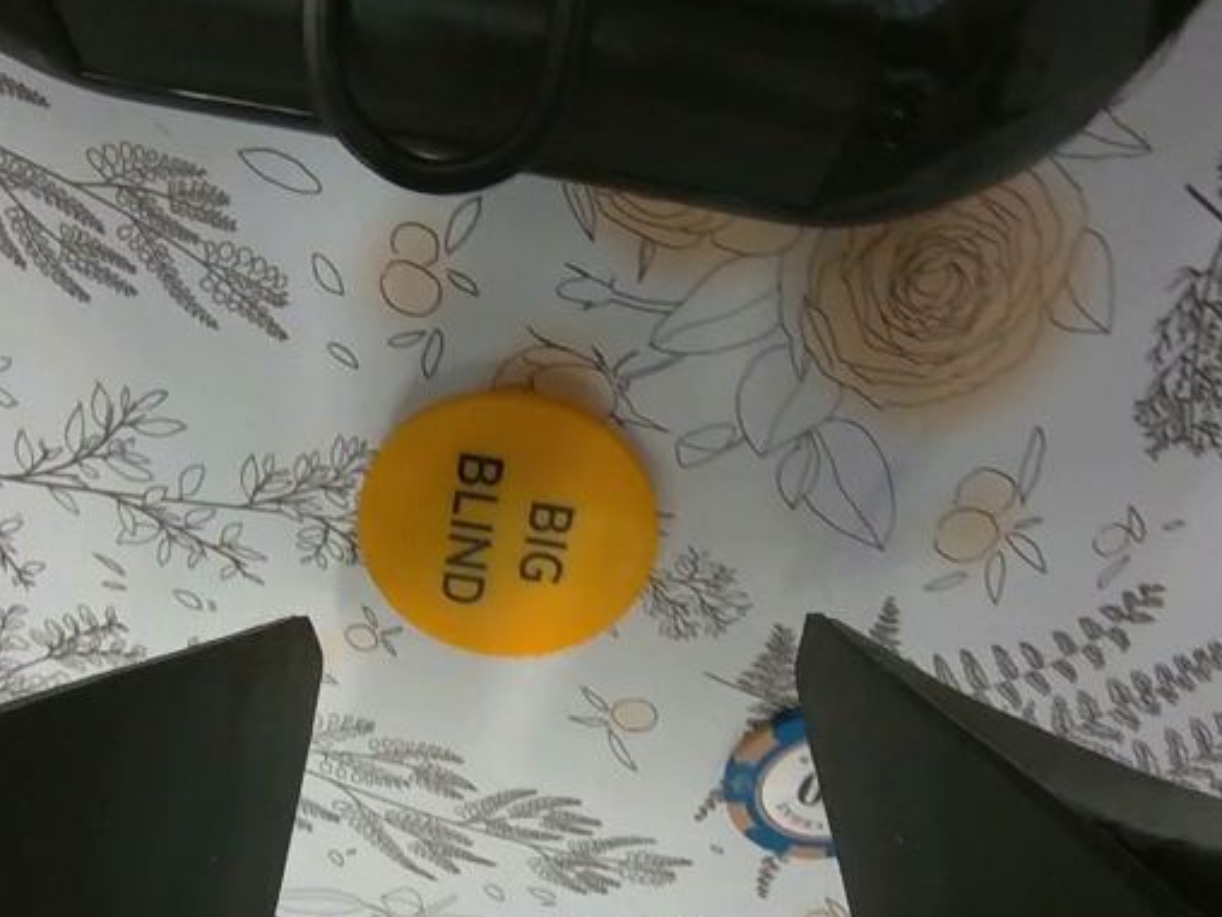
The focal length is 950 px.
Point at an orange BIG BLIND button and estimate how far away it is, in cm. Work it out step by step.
Location: (506, 504)
Edges: (359, 523), (657, 523)
Apparent size = 657 - 359 = 298 px
Actual size ≈ 4.8 cm
Distance from the camera = focal length × actual size / apparent size = 950 × 4.8 / 298 = 15.3 cm
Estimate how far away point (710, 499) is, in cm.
15.2
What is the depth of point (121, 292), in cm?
13.6
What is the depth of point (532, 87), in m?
0.10
